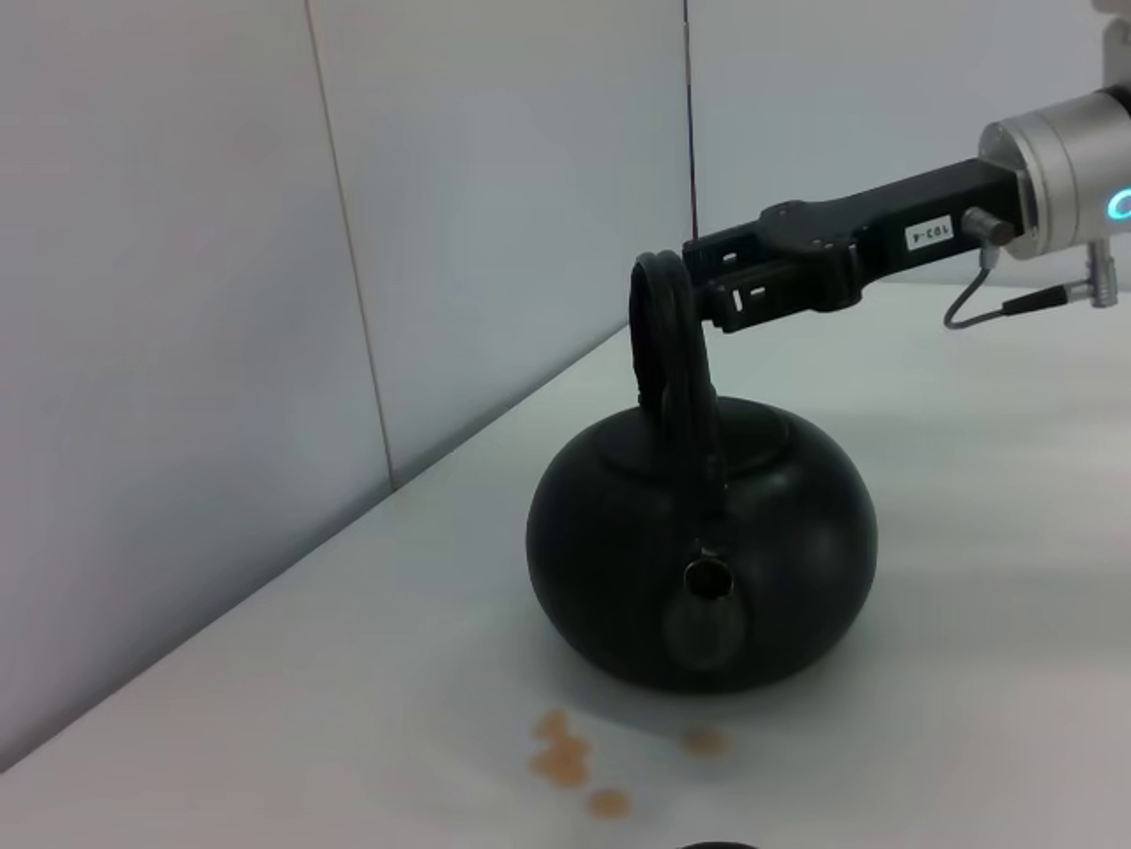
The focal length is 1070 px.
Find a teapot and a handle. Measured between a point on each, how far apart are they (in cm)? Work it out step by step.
Teapot: at (700, 526), depth ~ 36.7 cm
Handle: at (668, 349), depth ~ 36.5 cm
Offset in the image plane ~ 6.1 cm
Depth offset = 36.7 - 36.5 = 0.2 cm
Total distance = sqrt(offset in the image plane**2 + depth offset**2) = sqrt(6.1**2 + 0.2**2) = 6.1 cm
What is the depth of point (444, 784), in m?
0.377
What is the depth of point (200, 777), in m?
0.396
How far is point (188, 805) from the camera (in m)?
0.382
